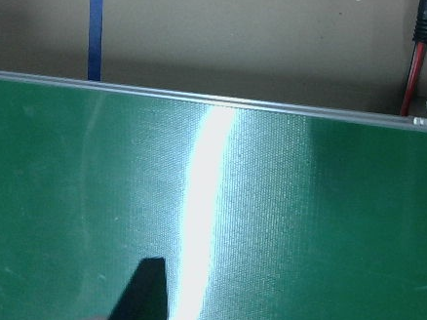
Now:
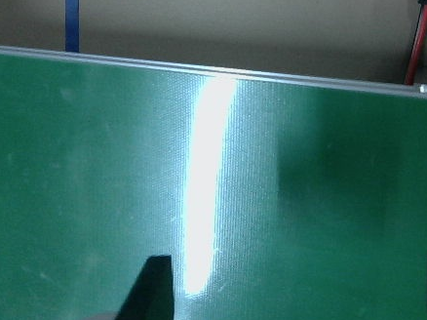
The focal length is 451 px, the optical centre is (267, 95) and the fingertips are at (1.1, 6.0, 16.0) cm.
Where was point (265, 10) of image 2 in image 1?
[271, 43]
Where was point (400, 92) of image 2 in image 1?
[394, 123]
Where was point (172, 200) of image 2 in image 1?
[168, 211]
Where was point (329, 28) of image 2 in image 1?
[331, 61]
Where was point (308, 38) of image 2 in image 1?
[309, 69]
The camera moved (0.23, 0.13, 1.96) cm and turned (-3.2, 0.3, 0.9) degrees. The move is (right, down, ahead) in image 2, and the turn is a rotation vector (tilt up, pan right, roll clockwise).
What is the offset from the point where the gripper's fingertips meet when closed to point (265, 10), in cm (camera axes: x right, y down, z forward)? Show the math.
Same point in image 1: (271, 43)
Lens distortion: small
Corrected for the turn = (271, 43) rotated by (3.2, -0.3, -0.9) degrees = (268, 17)
Disparity in y = 17 - 10 = 7 px, too small to triangulate
Depth by eye ≈ 23.7 cm
Right of the camera = (x - centre x) · depth / focal length = (265 - 267) · 23.7 / 451 = -0.1 cm
Down from the camera = (y - centre y) · depth / focal length = (10 - 95) · 23.7 / 451 = -4.5 cm
From the fingertips = (right, down, depth) - fingertips = (-0.1, -4.5, 23.7) - (1.1, 6.0, 16.0) = (-1.2, -10.5, 7.7) cm
Would closing now pinch that exact spot? no
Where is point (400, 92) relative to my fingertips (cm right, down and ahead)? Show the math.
Same point in image 1: (394, 123)
Lens distortion: small, but the parallax is too slight for a reliable depth
Depth by eye ≈ 15.9 cm
Right of the camera = (x - centre x) · depth / focal length = (400 - 267) · 15.9 / 451 = 4.7 cm
Down from the camera = (y - centre y) · depth / focal length = (92 - 95) · 15.9 / 451 = -0.1 cm
From the fingertips = (right, down, depth) - fingertips = (4.7, -0.1, 15.9) - (1.1, 6.0, 16.0) = (3.6, -6.1, -0.1) cm
Would closing now pinch that exact spot? no
